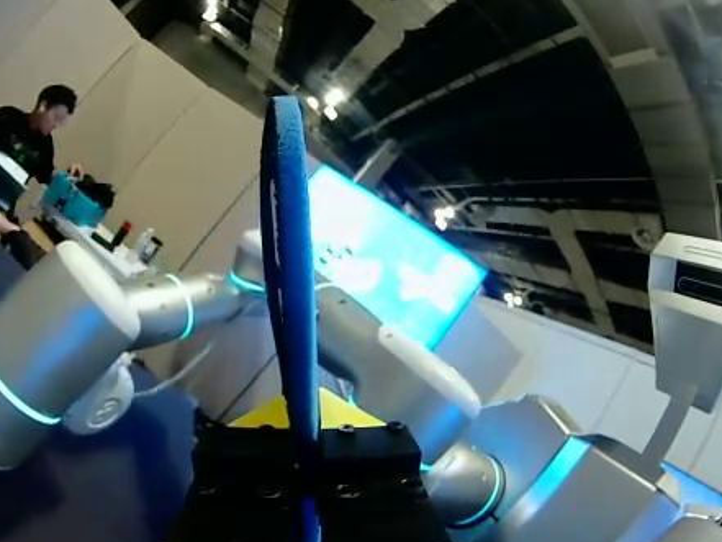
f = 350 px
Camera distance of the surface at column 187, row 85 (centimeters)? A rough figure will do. 198 centimeters
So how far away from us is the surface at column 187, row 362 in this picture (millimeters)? 1935 millimeters
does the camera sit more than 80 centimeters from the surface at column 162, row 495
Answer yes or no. No
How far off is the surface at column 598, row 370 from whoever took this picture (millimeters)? 1785 millimeters
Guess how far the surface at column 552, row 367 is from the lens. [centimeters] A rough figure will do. 210 centimeters
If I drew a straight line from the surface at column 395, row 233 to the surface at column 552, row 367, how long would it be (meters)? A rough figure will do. 1.54 meters
